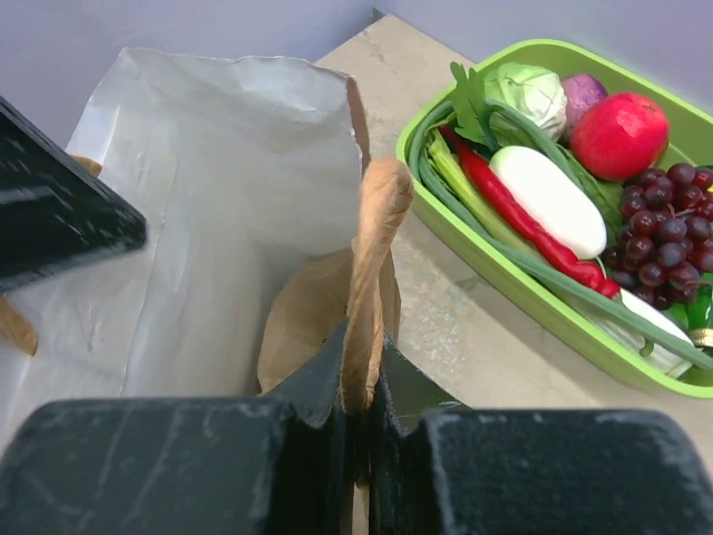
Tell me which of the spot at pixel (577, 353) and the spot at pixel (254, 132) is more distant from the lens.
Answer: spot at pixel (577, 353)
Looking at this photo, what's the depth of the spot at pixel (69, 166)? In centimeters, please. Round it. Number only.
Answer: 13
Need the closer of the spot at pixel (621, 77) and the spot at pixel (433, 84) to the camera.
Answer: spot at pixel (621, 77)
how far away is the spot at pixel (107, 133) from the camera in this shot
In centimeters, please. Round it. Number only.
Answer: 19
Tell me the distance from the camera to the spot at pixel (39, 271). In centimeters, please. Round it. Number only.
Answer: 13
